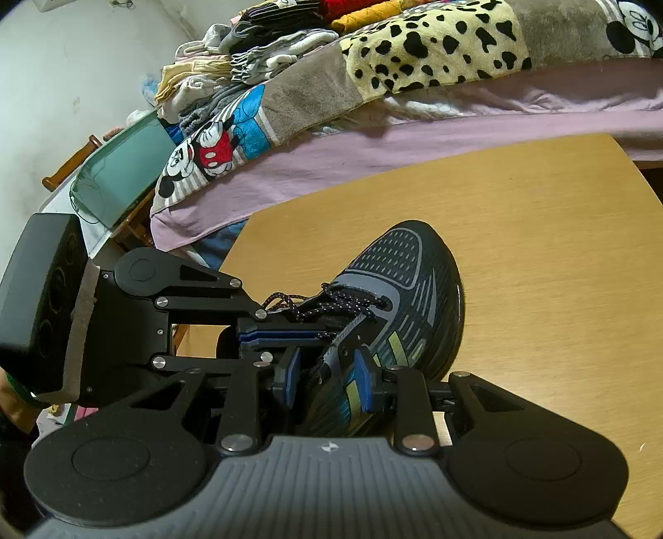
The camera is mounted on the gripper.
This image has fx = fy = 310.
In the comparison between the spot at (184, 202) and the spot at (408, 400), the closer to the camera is the spot at (408, 400).
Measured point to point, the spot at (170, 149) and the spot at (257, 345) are 1444 mm apart.
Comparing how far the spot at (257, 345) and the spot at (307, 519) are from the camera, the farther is the spot at (257, 345).
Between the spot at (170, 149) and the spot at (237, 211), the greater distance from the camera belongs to the spot at (170, 149).
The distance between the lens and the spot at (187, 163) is 616 mm.
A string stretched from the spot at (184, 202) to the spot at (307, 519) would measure 754 mm.
